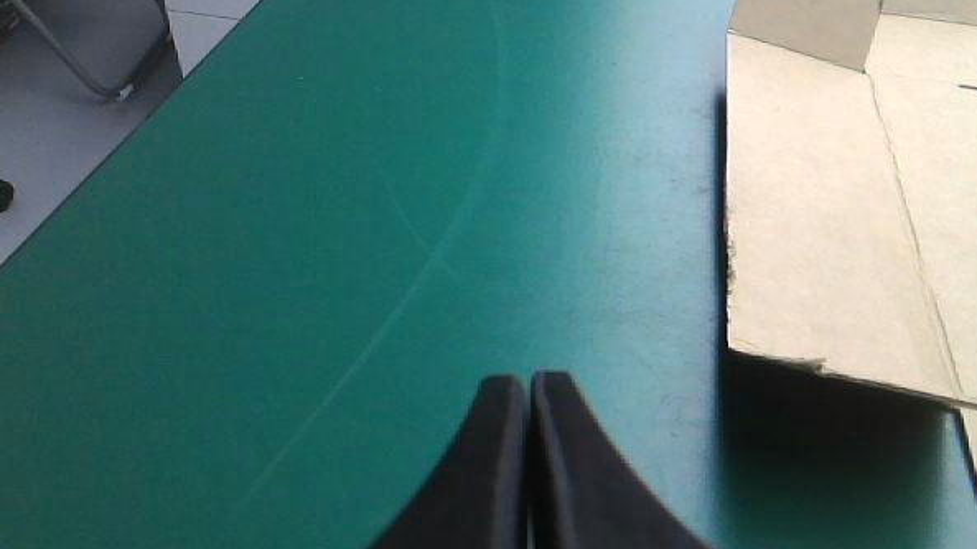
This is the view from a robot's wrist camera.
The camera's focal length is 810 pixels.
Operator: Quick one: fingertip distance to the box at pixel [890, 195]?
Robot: 0.370 m.
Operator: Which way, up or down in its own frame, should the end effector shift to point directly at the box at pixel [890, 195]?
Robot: Down.
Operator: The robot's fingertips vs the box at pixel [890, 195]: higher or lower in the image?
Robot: Lower.
